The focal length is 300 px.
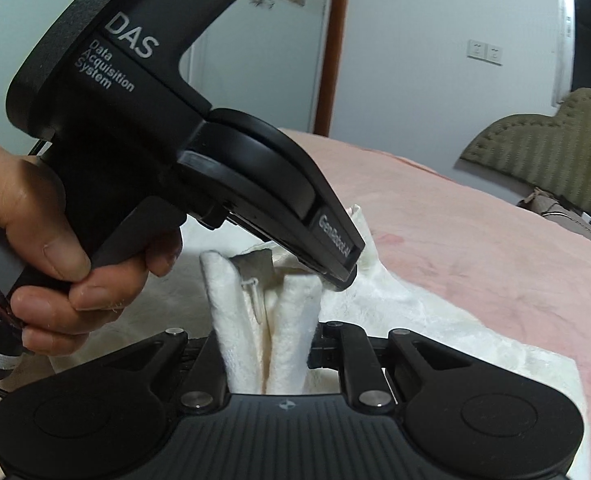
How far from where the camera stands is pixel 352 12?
1223mm

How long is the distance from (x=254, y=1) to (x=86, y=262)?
125.2cm

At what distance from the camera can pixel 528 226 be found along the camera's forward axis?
1.608ft

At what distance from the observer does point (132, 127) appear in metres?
0.070

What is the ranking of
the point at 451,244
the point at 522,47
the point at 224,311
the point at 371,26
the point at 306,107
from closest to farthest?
1. the point at 224,311
2. the point at 451,244
3. the point at 522,47
4. the point at 371,26
5. the point at 306,107

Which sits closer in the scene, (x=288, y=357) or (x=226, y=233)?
(x=288, y=357)

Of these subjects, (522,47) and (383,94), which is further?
(383,94)

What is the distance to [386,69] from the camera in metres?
1.248

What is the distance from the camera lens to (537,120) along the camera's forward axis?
2.936 feet

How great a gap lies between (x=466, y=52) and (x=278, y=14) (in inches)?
32.96

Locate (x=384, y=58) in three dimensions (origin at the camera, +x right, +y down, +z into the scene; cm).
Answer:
(42.4, -87.0, 123.2)

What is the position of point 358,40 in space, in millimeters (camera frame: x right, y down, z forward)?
(314, -998, 1265)

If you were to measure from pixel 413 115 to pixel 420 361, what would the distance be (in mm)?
1423

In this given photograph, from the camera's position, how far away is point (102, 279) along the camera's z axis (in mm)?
91

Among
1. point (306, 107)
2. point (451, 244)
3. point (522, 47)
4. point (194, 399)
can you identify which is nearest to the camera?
point (194, 399)

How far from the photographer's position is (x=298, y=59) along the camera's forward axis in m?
1.309

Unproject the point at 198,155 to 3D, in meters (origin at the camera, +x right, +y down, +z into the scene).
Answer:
(-0.026, -0.022, 0.076)

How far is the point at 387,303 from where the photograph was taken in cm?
21.3

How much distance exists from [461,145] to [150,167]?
1385mm

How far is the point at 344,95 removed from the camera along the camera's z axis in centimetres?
141.2

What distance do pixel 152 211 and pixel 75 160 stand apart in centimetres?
3.4
